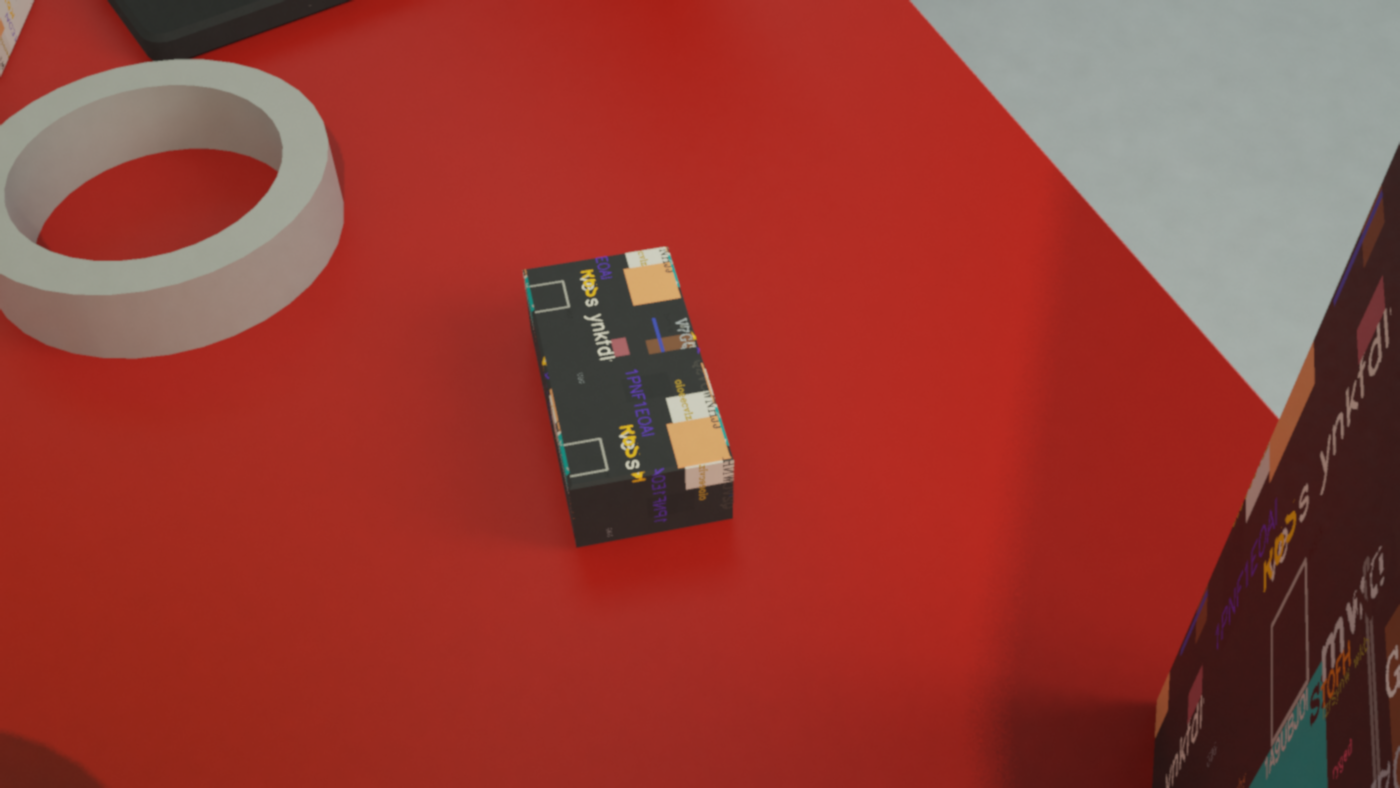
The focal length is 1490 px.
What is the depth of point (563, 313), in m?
0.38
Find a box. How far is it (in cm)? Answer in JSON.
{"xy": [628, 397], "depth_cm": 36.0}
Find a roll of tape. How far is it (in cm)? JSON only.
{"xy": [188, 279], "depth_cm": 38.8}
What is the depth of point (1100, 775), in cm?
31.9
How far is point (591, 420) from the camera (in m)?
0.35
